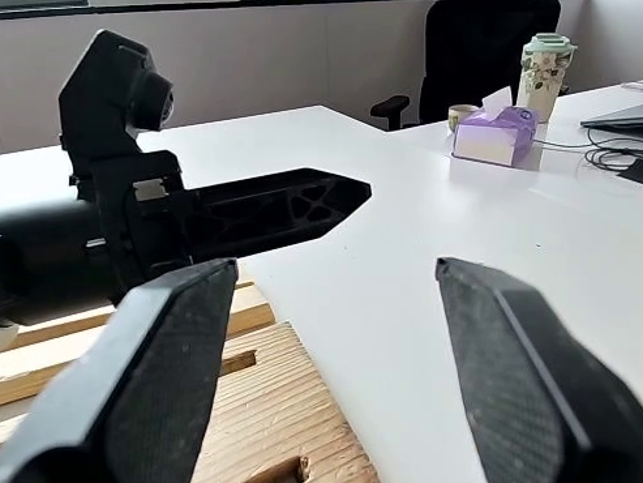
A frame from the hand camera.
Q: Who's farther from the camera here, the surface at <244, 460> or the surface at <600, 171>? Answer in a sentence.
A: Of the surface at <244, 460> and the surface at <600, 171>, the camera is farther from the surface at <600, 171>.
Q: What depth does the camera see the surface at <464, 299> at? [cm] Answer in a sentence.
A: From the lens, the surface at <464, 299> is about 8.7 centimeters away.
Q: From where the camera sits, does the surface at <90, 22> lie nearer than the surface at <343, 478>? (yes/no)
A: No
